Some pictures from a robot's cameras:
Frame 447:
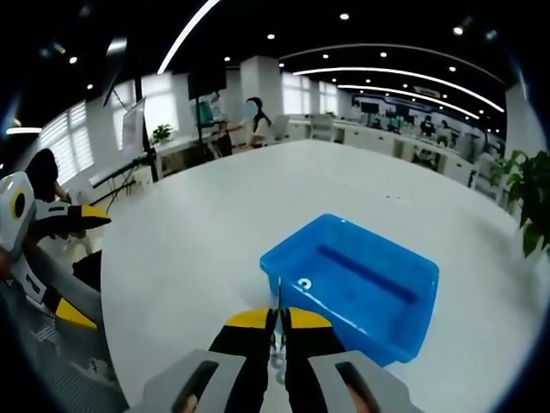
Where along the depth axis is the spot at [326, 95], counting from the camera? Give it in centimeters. 473.4 centimetres.
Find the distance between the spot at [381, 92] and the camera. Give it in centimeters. 378.7 centimetres.
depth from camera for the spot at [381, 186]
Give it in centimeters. 43.7 centimetres.
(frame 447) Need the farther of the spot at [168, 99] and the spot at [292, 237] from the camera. The spot at [168, 99].
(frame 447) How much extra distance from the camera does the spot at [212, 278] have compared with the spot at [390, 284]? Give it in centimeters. 3.3 centimetres.
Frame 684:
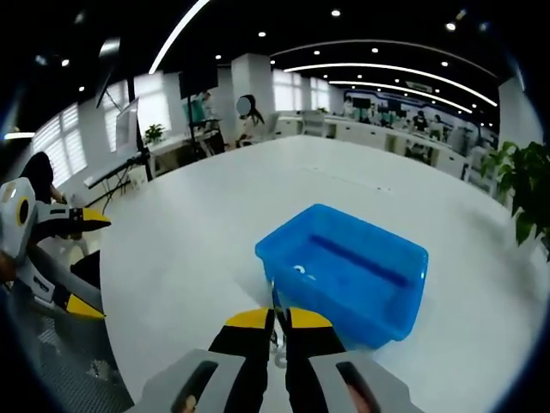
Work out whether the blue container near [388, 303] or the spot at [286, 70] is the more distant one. The spot at [286, 70].
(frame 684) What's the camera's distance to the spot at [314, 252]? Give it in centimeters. 23.8 centimetres.
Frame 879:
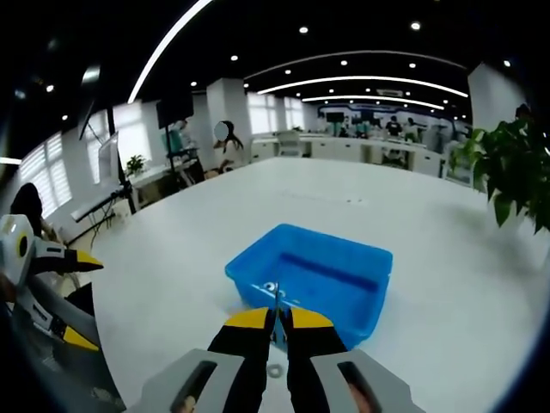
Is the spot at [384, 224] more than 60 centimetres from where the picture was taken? No.
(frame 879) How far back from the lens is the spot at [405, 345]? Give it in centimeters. 12.2 centimetres.
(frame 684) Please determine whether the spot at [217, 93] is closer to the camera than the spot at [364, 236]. No.
